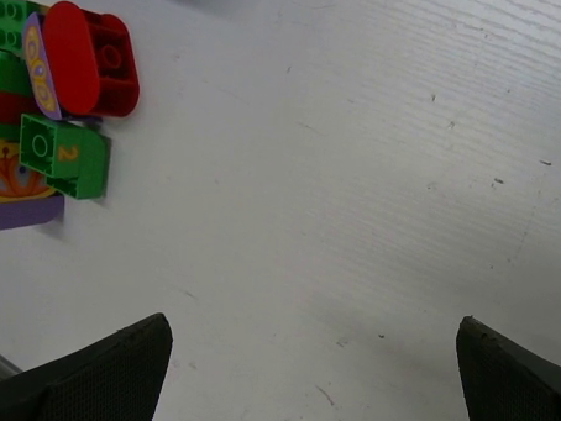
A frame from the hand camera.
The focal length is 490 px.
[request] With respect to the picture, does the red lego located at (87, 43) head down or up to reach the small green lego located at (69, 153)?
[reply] Down
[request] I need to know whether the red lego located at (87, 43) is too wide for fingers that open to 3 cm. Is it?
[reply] Yes
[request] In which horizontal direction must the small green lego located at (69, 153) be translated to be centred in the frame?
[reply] Right
